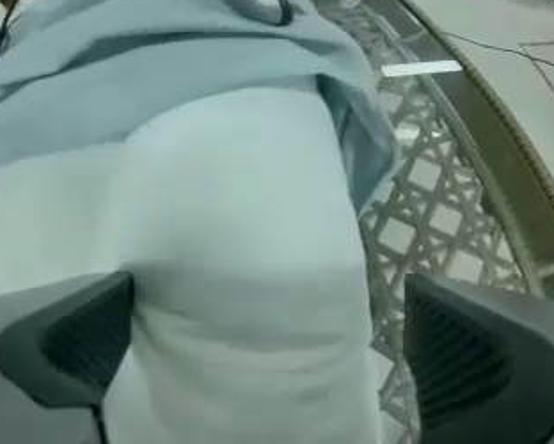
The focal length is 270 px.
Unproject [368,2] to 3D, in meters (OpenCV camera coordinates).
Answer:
(0.139, -0.303, 0.288)

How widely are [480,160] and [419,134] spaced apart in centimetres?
6.0

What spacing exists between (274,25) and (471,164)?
210 mm

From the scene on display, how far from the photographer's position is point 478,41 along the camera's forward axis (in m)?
0.988

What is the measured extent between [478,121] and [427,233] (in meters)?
0.126

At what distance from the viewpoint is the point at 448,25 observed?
1049 mm

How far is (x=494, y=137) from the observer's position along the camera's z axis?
0.668 ft

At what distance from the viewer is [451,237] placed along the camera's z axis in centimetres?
19.6

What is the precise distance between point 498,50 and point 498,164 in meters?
1.415

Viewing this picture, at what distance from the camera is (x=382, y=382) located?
177 mm

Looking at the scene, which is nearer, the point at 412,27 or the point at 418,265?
the point at 418,265

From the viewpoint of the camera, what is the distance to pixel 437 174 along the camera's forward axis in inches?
8.37

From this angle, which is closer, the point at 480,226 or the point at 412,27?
the point at 480,226

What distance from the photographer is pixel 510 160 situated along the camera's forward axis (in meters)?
0.195

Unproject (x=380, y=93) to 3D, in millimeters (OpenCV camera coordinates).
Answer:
(112, -129, 249)

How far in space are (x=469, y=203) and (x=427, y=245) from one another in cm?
5.3

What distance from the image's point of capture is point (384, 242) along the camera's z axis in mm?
207

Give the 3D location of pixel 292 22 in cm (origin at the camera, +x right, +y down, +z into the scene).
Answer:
(0.8, -8.7, 9.7)

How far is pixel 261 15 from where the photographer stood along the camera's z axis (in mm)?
92

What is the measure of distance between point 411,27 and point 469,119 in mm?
156
